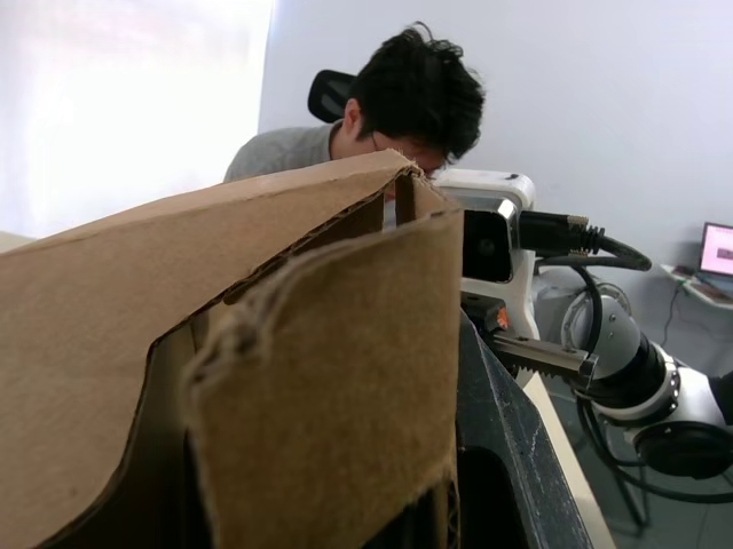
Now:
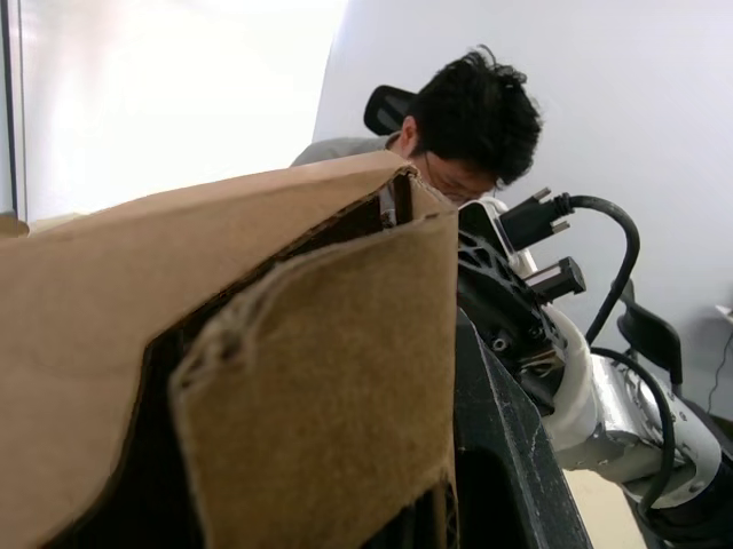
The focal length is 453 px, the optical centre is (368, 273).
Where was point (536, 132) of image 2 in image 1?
[480, 102]
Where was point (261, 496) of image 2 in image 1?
on the gripper
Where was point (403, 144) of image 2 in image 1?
[348, 128]
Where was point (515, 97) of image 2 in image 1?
[455, 70]
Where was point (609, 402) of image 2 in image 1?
hidden
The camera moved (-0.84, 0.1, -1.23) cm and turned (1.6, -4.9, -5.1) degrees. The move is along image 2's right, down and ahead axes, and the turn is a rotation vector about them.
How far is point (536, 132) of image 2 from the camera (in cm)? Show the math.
In image 1: (480, 102)
Lens distortion: small
Corrected for the turn = (480, 102) rotated by (-1.6, 4.9, 5.1) degrees = (535, 124)
Parallax in y = 124 - 132 = -8 px, too small to triangulate
Depth ≈ 75.5 cm
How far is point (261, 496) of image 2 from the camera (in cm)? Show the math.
In image 1: it moves with the camera, so can't triangulate
Depth ≈ 5.2 cm
